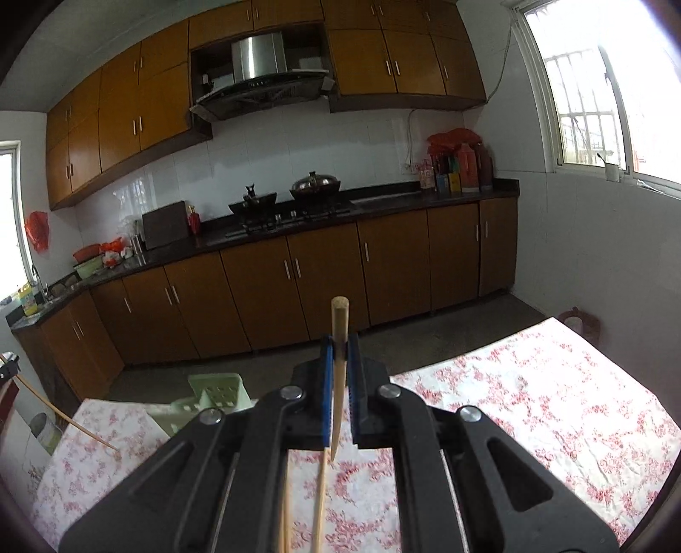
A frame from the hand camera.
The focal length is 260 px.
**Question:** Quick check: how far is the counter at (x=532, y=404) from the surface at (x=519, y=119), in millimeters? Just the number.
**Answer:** 1741

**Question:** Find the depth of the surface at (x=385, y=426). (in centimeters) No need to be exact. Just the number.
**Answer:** 7

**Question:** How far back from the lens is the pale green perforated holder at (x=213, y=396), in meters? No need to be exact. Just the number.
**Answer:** 0.29

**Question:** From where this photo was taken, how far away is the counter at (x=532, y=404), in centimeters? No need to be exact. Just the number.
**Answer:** 30

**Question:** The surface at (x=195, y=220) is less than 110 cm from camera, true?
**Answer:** no

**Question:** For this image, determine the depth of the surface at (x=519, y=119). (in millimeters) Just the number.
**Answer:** 1167

